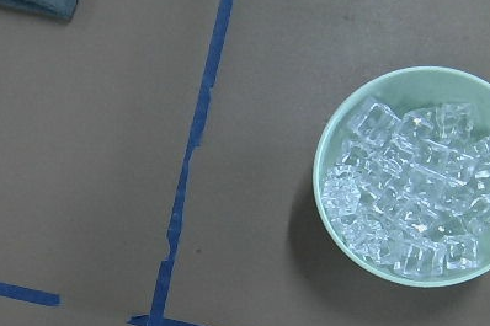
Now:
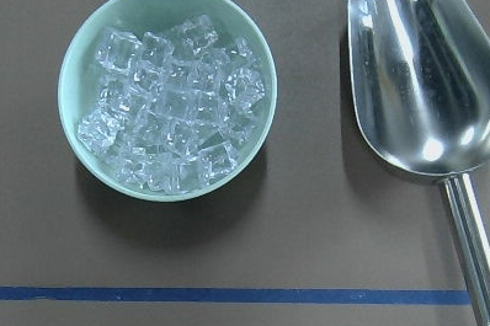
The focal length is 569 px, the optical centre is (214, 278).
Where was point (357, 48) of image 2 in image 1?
out of view
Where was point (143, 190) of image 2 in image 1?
[369, 262]
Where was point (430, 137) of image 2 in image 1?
out of view
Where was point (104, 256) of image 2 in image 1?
[301, 315]
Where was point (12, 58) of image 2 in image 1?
[246, 101]
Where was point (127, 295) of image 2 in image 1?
out of view
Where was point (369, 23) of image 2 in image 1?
out of view
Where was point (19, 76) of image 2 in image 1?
[249, 120]
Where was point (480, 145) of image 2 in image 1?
out of view
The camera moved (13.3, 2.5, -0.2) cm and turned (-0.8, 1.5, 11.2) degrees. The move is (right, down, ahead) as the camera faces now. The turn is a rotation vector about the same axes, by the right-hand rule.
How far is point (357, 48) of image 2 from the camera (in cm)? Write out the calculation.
Same point in image 1: out of view, so can't triangulate
Estimated depth ≈ 37.6 cm
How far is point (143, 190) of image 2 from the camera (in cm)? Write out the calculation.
Same point in image 1: (369, 262)
Lens distortion: small
Corrected for the turn = (369, 262) rotated by (0.8, -1.5, -11.2) degrees = (347, 226)
Parallax in x = 347 − 143 = 204 px
Pixels from centre = 347 − 214 = 133 px
Depth = (focal length × move right − pixels from centre × move ahead) ÷ parallax = (569 × 13.3 − 133 × (-0.2)) ÷ 204 = (7567.7 − (-26.6)) ÷ 204 = 7594.3 ÷ 204 = 37.2 cm
